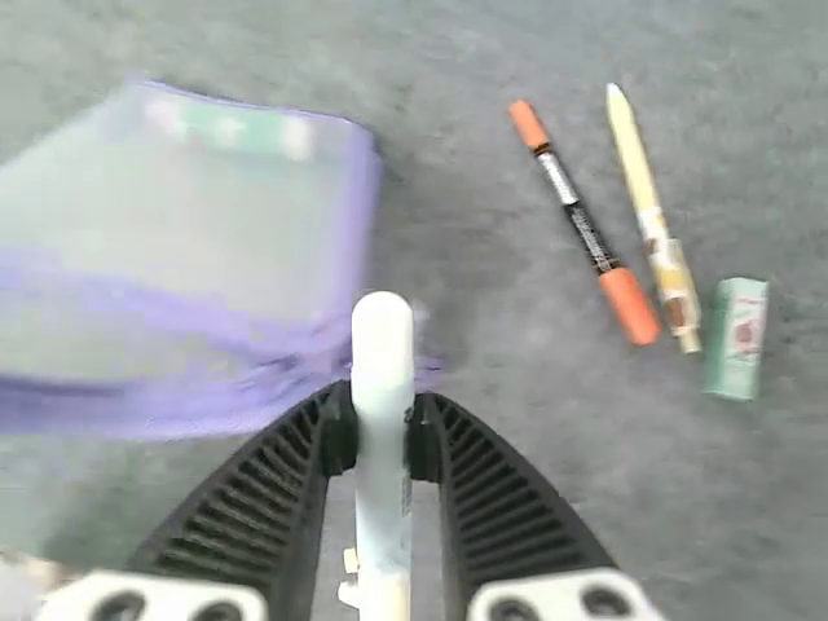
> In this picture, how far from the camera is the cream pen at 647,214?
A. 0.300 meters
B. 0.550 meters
A. 0.300 meters
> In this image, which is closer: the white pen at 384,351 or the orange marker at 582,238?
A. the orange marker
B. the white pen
B. the white pen
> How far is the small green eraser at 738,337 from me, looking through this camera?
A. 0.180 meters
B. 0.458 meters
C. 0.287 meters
C. 0.287 meters
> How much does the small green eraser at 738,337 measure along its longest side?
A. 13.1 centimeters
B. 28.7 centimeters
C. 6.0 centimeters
C. 6.0 centimeters
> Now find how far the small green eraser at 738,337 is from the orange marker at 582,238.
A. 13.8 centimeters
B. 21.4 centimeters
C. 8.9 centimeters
C. 8.9 centimeters
